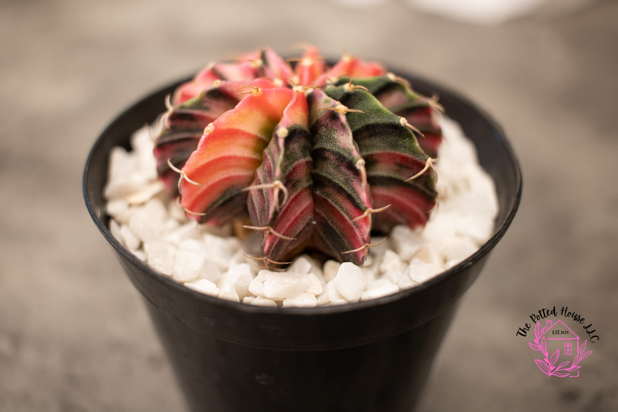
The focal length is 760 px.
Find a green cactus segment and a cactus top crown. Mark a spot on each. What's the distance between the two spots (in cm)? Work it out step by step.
Green cactus segment: at (337, 184), depth ≈ 14.1 cm
Cactus top crown: at (300, 150), depth ≈ 14.1 cm
Difference across the image ≈ 0.9 cm
Depth difference = 14.1 - 14.1 = 0.0 cm
Straight-line distance = √(difference across the image² + depth difference²) = √(0.9² + 0.0²) = 0.9 cm
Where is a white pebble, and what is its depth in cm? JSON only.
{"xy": [285, 285], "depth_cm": 14.2}
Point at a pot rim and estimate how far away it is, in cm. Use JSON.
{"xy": [311, 310], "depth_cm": 12.8}
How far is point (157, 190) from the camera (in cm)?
16.9
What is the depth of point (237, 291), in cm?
14.7
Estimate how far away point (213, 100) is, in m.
0.149
